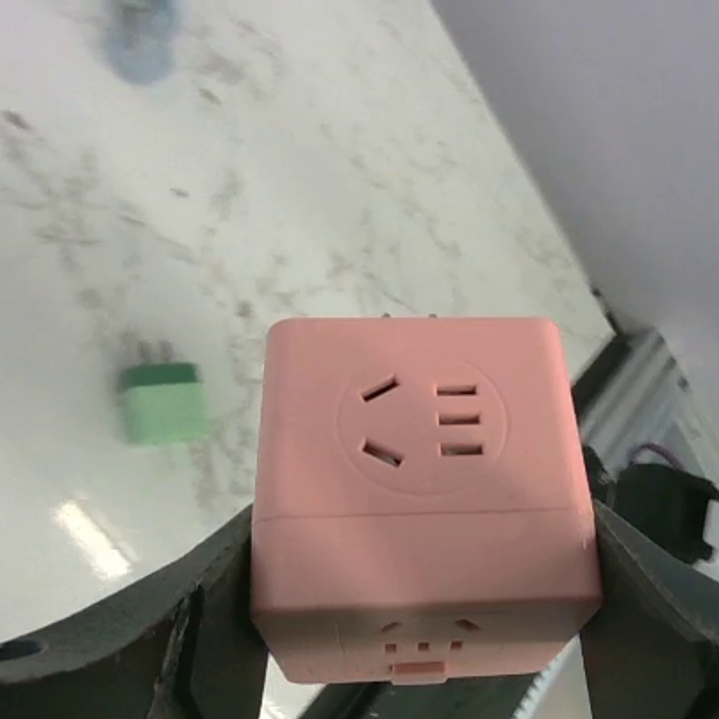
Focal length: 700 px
Query: Judging by the image, how wide do you think the pink cube adapter is?
A. 22.3cm B. 11.3cm C. 44.1cm D. 5.7cm
Result: D. 5.7cm
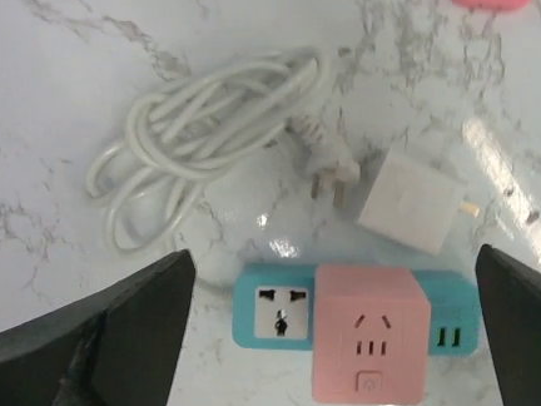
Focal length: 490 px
Query: Judging by the image, how wide do you think the pink square adapter located at x=372, y=310 is?
A. 3.5cm B. 5.8cm
Result: B. 5.8cm
